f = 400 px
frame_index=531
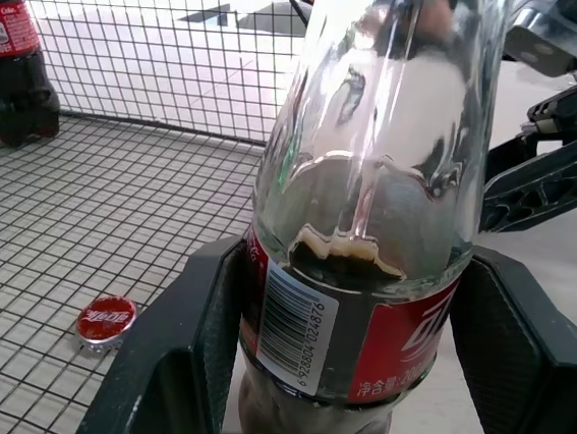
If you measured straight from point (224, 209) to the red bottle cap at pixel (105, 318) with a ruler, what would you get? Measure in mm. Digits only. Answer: 97
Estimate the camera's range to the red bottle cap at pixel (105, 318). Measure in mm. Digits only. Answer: 183
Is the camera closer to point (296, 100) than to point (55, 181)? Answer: Yes
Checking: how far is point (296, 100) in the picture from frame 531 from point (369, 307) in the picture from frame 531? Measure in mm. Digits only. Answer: 40
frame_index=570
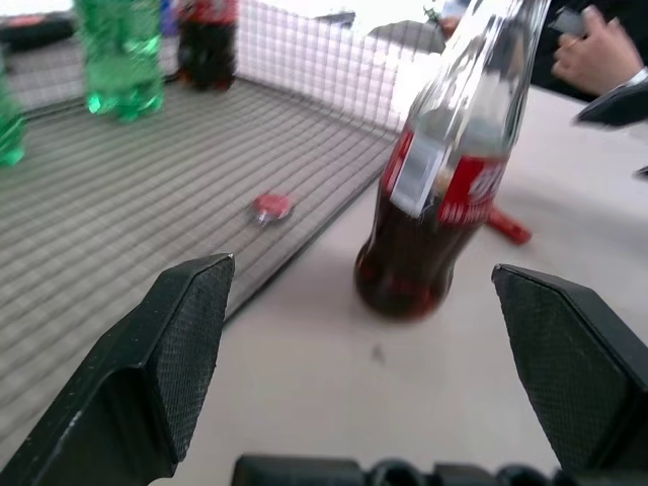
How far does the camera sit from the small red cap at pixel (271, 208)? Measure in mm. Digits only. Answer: 269
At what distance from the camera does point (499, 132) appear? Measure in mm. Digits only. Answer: 158
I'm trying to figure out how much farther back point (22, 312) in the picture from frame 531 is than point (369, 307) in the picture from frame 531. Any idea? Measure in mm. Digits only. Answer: 130
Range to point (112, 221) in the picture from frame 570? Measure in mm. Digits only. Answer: 252
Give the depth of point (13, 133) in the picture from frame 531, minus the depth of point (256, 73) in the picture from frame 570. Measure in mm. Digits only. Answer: -151
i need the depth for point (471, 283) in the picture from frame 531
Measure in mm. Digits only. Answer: 82
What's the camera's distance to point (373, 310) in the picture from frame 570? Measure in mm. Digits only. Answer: 218
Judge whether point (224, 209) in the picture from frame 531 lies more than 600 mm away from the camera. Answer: No
